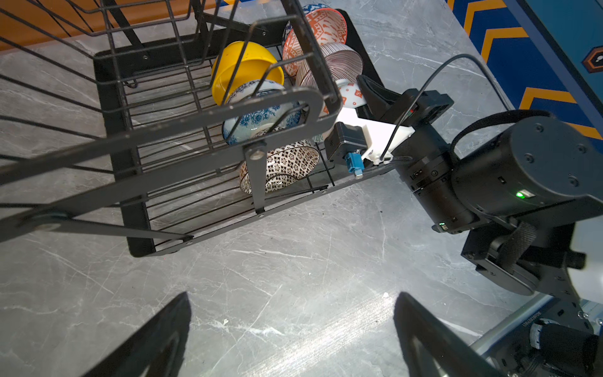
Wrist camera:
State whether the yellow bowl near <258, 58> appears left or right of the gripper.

left

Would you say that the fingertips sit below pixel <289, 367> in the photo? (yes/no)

no

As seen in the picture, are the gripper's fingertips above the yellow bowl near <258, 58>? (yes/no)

no

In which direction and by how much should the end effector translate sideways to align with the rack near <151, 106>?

left by 23.7 cm

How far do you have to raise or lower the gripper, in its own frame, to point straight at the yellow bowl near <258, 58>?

up by 10.2 cm

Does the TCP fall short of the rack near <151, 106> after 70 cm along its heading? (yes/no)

no

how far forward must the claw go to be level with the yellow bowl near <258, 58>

about 25.7 cm

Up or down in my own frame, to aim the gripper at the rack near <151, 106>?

up

